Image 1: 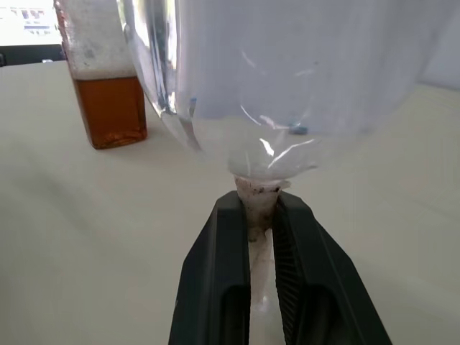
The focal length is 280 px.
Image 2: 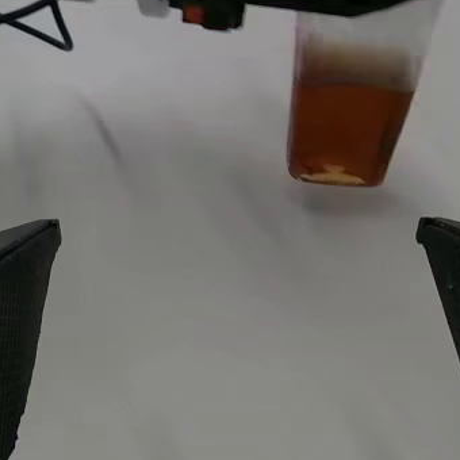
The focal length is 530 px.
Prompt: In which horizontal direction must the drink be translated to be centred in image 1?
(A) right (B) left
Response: A

